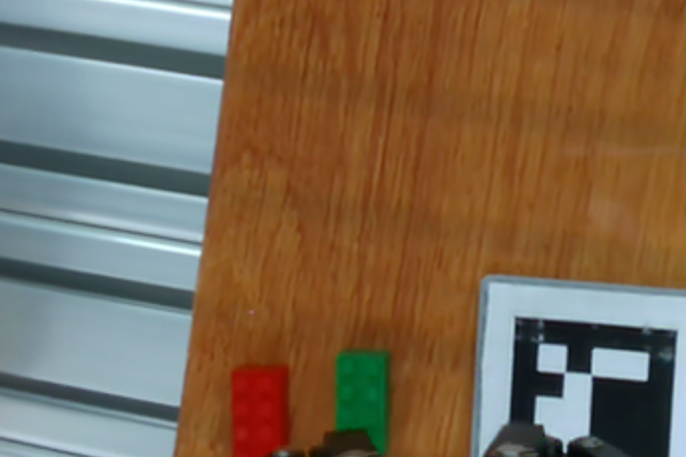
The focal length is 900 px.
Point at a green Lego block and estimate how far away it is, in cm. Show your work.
Pixel: (362, 364)
Edges: (337, 401), (386, 401)
Size in the image = 386 - 337 = 49 px
True size ≈ 1.6 cm
Depth = focal length * true size / size in the image = 900 * 1.6 / 49 = 29.4 cm
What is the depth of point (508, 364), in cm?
28.4
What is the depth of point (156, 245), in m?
0.303
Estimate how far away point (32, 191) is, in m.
0.308
